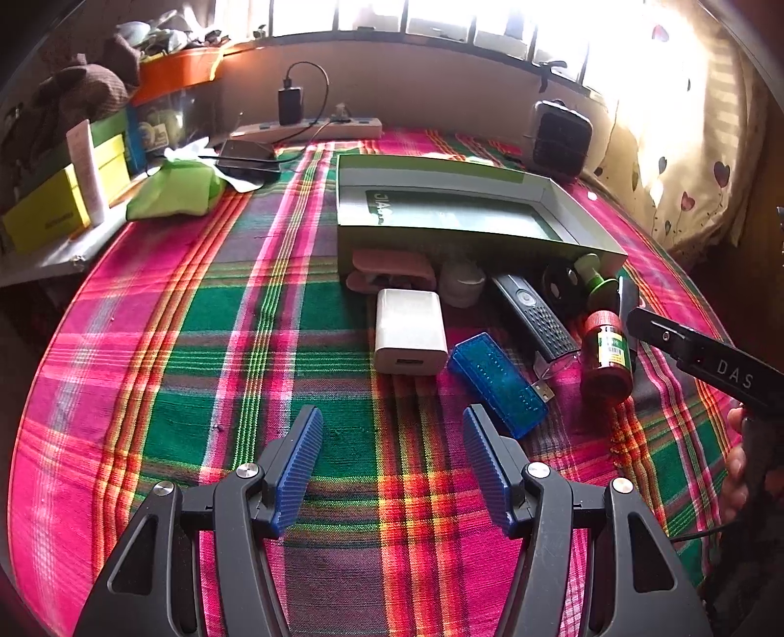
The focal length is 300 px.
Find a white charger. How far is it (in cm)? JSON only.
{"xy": [410, 330], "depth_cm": 13.7}
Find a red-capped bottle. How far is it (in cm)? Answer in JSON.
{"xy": [606, 355], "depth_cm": 12.7}
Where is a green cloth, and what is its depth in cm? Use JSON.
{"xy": [177, 188], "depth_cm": 19.8}
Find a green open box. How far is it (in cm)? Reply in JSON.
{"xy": [466, 216], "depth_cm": 25.3}
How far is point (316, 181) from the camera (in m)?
0.278
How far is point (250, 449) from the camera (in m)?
0.113
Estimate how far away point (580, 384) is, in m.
0.136
